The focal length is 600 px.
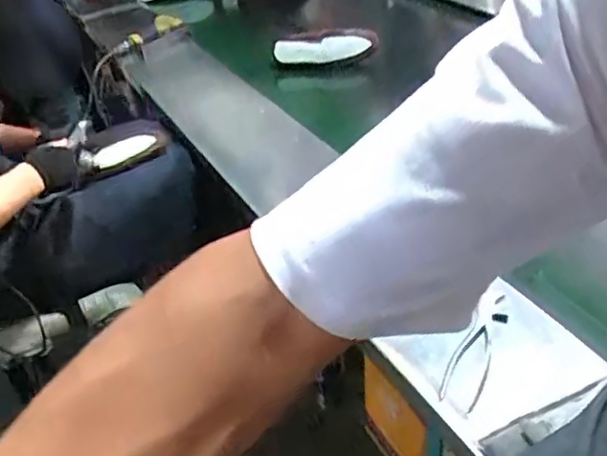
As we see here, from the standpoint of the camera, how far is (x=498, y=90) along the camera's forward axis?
0.814ft

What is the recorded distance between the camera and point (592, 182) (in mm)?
267

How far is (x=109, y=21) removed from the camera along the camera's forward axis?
6.802ft

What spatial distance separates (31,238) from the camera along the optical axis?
1177 millimetres

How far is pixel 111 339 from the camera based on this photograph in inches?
10.41

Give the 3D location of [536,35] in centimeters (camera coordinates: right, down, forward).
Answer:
(9.3, -7.7, 24.2)

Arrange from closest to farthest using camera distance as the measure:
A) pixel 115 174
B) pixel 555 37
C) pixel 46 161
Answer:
pixel 555 37 → pixel 46 161 → pixel 115 174

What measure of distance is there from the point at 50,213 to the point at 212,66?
80.3 cm

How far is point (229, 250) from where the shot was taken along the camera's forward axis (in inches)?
11.53

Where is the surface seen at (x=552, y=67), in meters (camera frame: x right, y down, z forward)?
(0.099, -0.064, 0.240)

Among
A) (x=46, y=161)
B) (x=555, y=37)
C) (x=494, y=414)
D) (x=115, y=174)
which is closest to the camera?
(x=555, y=37)

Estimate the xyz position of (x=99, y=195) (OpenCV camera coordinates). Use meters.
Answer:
(-0.420, -0.066, 1.240)

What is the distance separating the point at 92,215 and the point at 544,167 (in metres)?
1.123

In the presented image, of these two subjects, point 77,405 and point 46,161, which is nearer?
point 77,405

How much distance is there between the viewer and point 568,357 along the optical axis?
71.4 cm

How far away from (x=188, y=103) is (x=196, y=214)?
49.1 centimetres

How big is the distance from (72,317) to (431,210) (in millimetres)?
1109

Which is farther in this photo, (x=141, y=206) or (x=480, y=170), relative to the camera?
(x=141, y=206)

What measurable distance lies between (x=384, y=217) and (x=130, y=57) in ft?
5.262

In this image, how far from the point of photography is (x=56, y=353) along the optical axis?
1.225m

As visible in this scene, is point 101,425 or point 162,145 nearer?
point 101,425

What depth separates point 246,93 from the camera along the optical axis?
179.7 cm

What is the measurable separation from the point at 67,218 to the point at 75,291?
0.188 metres
